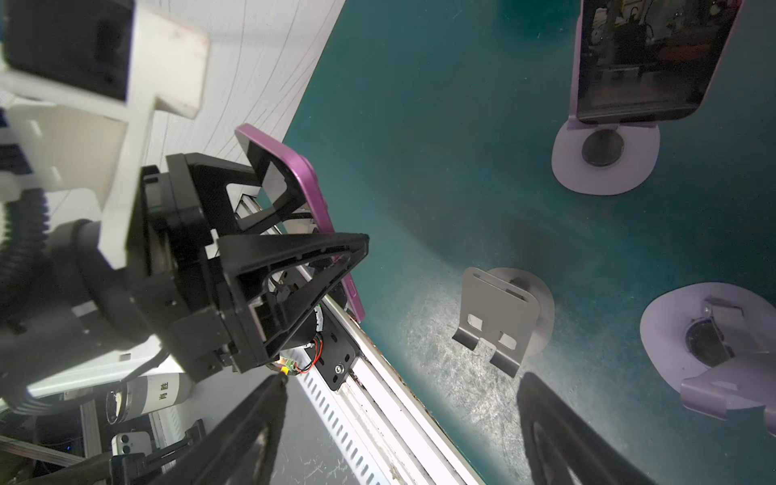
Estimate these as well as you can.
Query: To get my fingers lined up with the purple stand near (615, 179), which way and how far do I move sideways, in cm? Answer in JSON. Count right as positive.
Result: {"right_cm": 20.0}
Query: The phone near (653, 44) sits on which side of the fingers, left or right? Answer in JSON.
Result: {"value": "right"}
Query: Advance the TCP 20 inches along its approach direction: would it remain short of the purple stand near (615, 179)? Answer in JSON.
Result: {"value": false}
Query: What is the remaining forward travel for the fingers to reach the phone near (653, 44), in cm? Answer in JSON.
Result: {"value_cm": 13.0}
